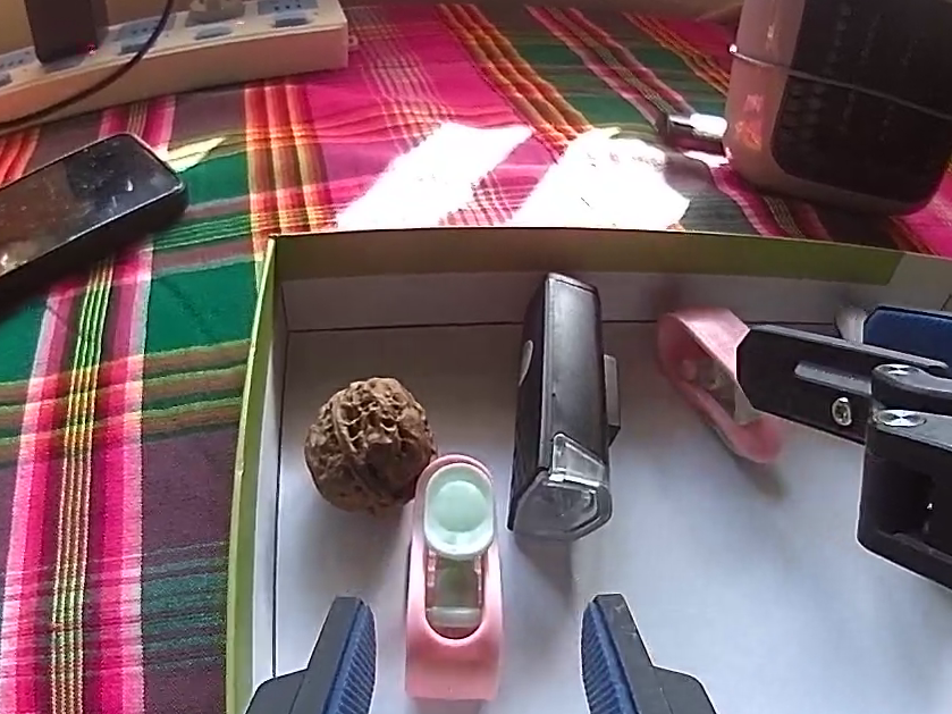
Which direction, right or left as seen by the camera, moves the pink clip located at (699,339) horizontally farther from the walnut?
Right.
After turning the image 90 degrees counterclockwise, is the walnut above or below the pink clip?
Below.
